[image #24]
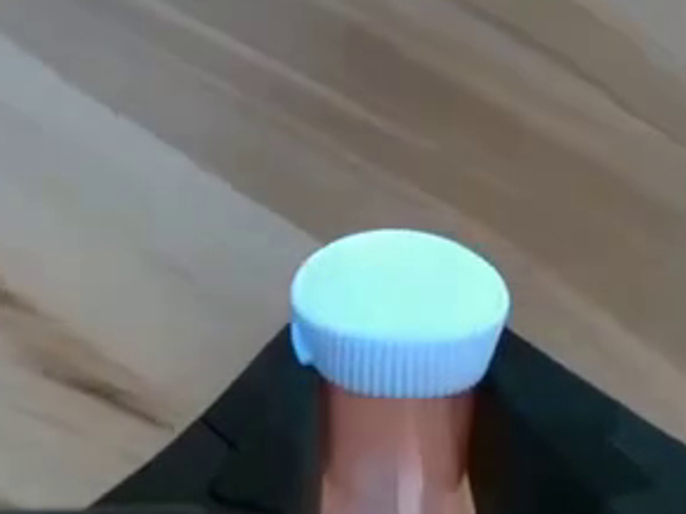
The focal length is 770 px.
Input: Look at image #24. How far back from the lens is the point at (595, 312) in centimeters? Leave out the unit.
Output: 12.9
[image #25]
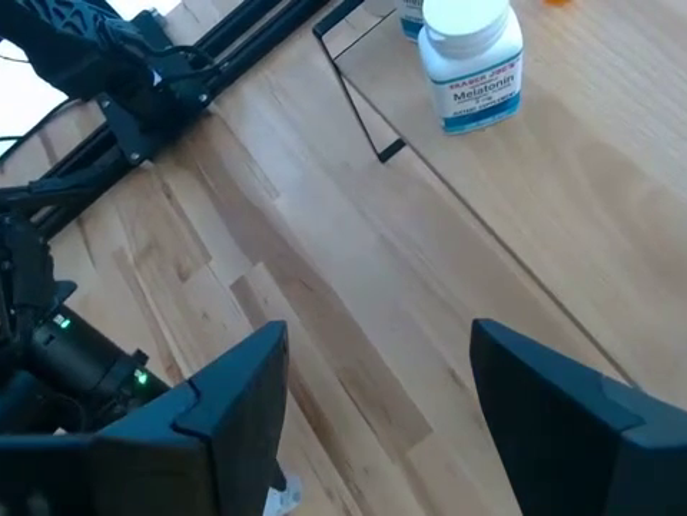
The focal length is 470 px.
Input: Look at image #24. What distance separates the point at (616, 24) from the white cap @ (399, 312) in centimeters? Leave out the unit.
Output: 5.8
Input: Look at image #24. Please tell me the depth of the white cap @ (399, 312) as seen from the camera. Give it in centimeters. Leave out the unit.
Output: 9.0
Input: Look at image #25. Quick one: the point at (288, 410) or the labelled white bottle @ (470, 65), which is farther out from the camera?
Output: point at (288, 410)
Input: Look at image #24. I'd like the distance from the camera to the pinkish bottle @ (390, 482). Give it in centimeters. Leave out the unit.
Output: 9.4
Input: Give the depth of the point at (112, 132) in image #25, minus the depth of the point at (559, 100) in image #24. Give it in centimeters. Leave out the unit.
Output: 46.0
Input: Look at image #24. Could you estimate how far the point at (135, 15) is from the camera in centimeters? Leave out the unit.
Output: 12.5
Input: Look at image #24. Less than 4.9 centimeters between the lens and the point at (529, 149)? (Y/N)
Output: N
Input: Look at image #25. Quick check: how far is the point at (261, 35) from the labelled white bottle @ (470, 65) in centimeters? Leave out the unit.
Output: 40.6
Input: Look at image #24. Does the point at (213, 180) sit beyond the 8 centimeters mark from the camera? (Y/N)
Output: Y
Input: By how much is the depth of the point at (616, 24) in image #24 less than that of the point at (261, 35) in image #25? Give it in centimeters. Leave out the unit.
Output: 44.8
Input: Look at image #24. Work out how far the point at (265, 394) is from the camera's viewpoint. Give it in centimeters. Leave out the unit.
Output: 8.1
